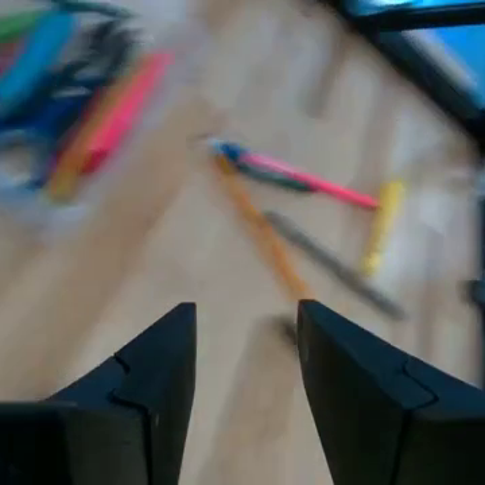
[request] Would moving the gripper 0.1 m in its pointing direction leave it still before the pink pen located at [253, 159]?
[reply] Yes
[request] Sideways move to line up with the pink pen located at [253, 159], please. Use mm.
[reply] 24 mm right
